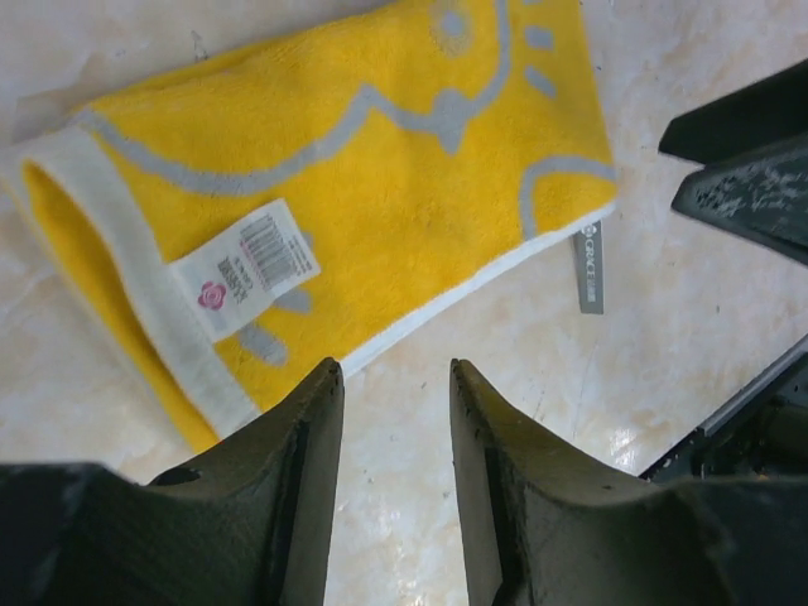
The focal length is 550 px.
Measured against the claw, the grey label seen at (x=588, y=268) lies right.
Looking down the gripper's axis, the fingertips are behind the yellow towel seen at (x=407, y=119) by eleven centimetres.
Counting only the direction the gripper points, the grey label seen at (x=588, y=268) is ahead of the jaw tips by fourteen centimetres.
